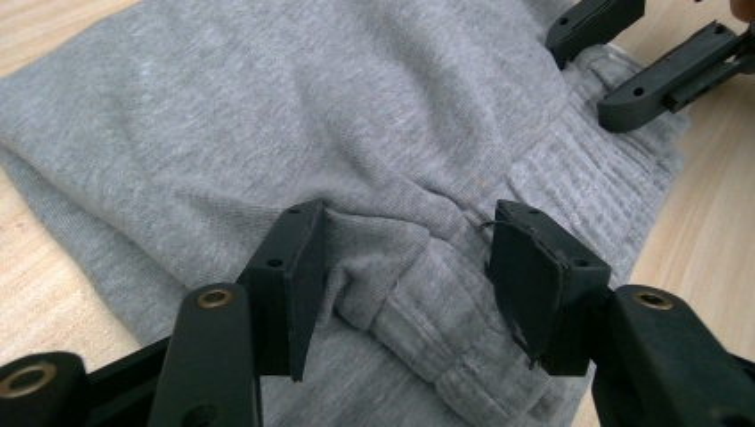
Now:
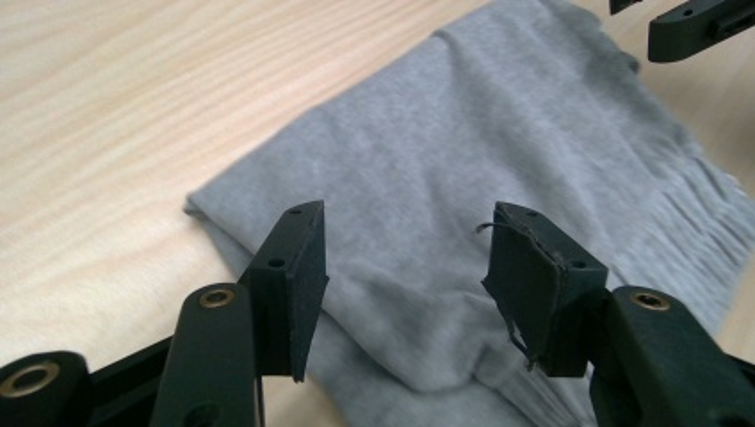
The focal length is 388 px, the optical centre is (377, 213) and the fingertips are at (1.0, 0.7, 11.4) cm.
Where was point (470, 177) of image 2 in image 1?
[348, 73]
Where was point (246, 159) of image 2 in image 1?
[43, 57]
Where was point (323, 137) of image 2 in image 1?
[157, 32]
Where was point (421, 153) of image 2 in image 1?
[292, 53]
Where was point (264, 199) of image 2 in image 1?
[55, 101]
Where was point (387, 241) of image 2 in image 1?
[236, 154]
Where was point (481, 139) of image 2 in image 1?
[366, 31]
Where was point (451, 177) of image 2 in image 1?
[324, 74]
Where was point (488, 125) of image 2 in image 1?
[374, 11]
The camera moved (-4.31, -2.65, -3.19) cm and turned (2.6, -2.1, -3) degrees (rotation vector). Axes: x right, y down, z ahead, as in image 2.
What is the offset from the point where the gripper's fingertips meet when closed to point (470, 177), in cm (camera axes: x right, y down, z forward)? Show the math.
Same point in image 1: (348, 73)
Lens distortion: small
Without the rotation = (348, 73) rotated by (-2.6, 2.1, 3) degrees = (369, 92)
Disparity in x = 369 - 470 = -101 px
Pixels from centre = 369 - 377 = -8 px
Depth = (focal length * move right - pixels from centre * move ahead) / disparity = (388 * (-4.31) - (-8) * (-3.19)) / (-101) = (-1672.28 - 25.52) / (-101) = -1697.8 / (-101) = 16.8 cm
Right of the camera = (x - centre x) * depth / focal length = (470 - 377) * 16.8 / 388 = 4.0 cm
Down from the camera = (y - centre y) * depth / focal length = (177 - 213) * 16.8 / 388 = -1.6 cm
Offset = (right, down, depth) - fingertips = (4.0, -1.6, 16.8) - (1.0, 0.7, 11.4) = (3.0, -2.3, 5.4) cm
Between the fingers? no
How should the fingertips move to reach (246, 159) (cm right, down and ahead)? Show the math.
Same point in image 1: (43, 57)
Lens distortion: small
Without the rotation = (43, 57) rotated by (-2.6, 2.1, 3) degrees = (80, 65)
Disparity in x = 80 - 246 = -166 px
Pixels from centre = 80 - 377 = -297 px
Depth = (focal length * move right - pixels from centre * move ahead) / disparity = (388 * (-4.31) - (-297) * (-3.19)) / (-166) = (-1672.28 - 947.43) / (-166) = -2619.71 / (-166) = 15.8 cm
Right of the camera = (x - centre x) * depth / focal length = (246 - 377) * 15.8 / 388 = -5.3 cm
Down from the camera = (y - centre y) * depth / focal length = (159 - 213) * 15.8 / 388 = -2.2 cm
Offset = (right, down, depth) - fingertips = (-5.3, -2.2, 15.8) - (1.0, 0.7, 11.4) = (-6.3, -2.9, 4.4) cm
Between the fingers? no
